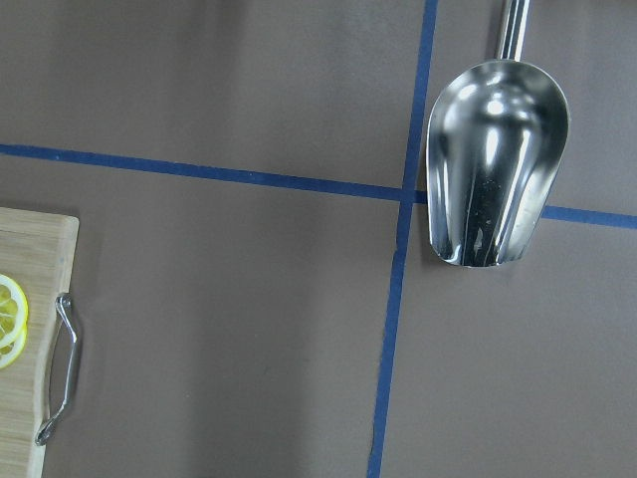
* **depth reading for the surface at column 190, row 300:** 37.1 centimeters
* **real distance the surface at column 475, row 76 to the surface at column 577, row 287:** 18.0 centimeters
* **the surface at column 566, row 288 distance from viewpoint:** 35.7 centimeters
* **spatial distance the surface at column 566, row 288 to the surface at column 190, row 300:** 29.6 centimeters
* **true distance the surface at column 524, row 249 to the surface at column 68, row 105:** 38.3 centimeters
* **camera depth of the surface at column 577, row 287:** 35.7 centimeters
